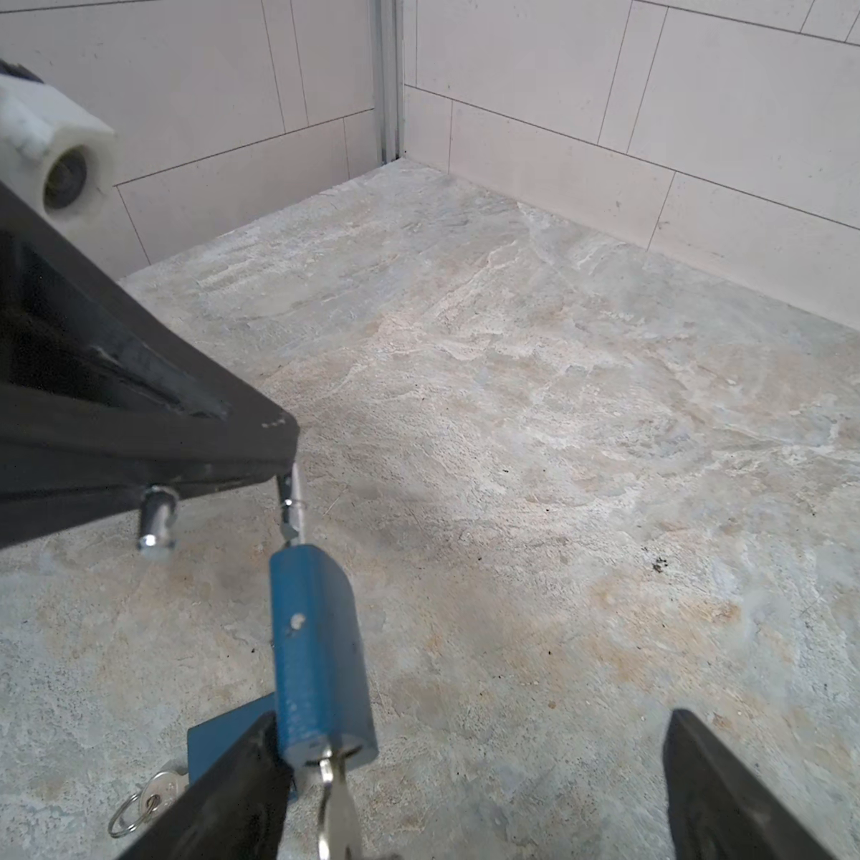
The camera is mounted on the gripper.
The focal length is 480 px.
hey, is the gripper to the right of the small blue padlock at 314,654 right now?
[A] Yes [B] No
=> A
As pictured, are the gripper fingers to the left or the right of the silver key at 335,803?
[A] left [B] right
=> B
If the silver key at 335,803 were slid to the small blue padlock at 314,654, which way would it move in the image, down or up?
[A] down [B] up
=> B
